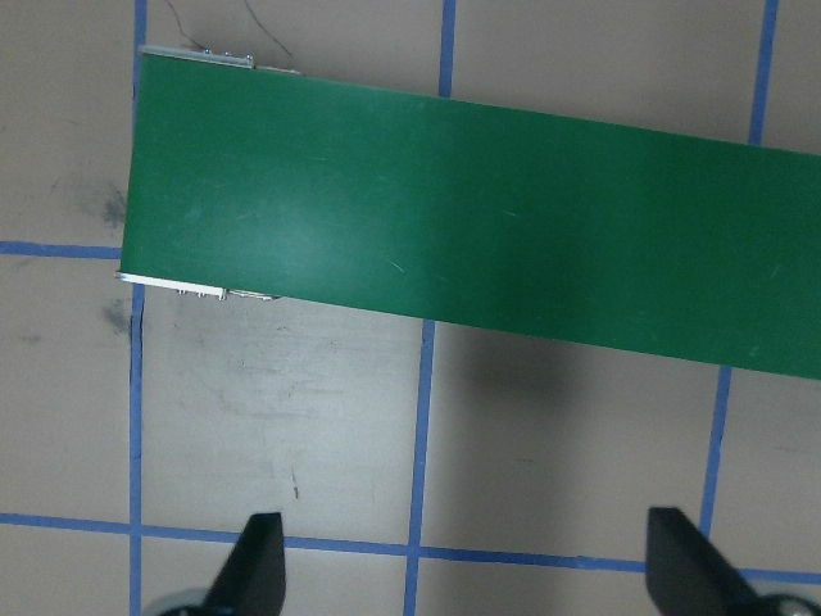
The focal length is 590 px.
Measured from the fingertips, the green conveyor belt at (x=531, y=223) is 0.28 m away.
